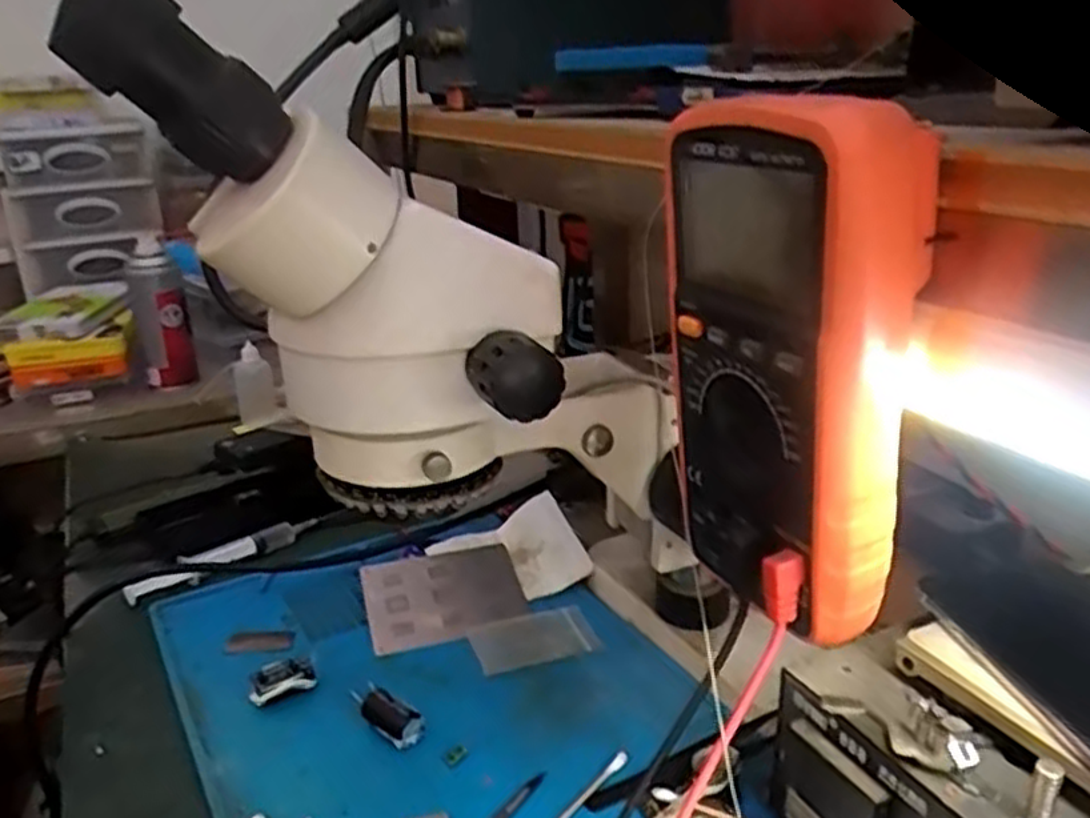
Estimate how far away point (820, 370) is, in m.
0.28
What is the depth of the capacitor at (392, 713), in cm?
45.9
